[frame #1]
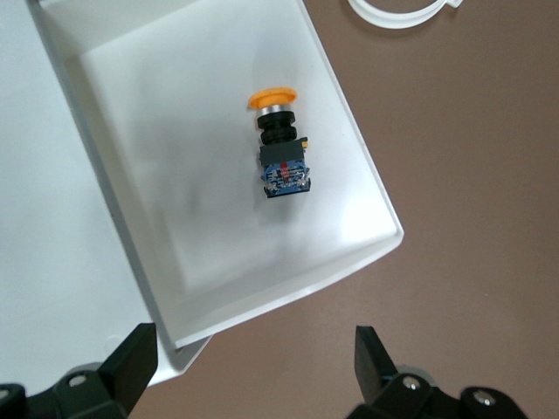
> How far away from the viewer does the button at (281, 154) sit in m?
0.252 m
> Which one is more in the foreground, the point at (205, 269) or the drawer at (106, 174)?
The drawer at (106, 174)
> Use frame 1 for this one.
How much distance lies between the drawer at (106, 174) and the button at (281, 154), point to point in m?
0.123 m
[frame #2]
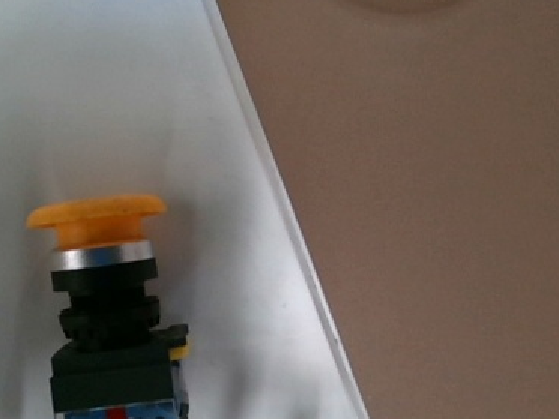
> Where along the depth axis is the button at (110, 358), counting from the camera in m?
0.148 m
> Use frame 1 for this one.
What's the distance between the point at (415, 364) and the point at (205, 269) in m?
0.354 m
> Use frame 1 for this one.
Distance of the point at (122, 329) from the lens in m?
0.214 m
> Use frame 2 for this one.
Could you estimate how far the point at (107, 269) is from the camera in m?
0.149 m
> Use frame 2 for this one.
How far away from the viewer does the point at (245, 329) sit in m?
0.181 m
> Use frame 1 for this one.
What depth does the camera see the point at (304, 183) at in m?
0.254 m
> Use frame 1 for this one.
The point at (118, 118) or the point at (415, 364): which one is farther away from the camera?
The point at (415, 364)
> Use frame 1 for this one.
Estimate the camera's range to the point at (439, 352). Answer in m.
0.467 m
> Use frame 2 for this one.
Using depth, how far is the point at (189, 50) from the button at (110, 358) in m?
0.099 m
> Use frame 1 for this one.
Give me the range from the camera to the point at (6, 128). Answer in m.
0.227 m
